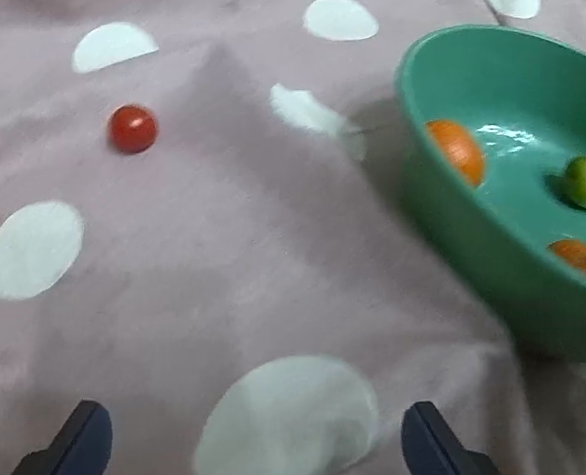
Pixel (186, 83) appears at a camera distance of 29.6 cm.
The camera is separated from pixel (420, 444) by 9.7 cm.
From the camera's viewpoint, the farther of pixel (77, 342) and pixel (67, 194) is pixel (67, 194).
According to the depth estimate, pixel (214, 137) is 26.9 cm from the camera.
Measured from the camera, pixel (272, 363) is 18.1 cm away.
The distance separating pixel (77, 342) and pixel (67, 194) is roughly 10.7 cm.
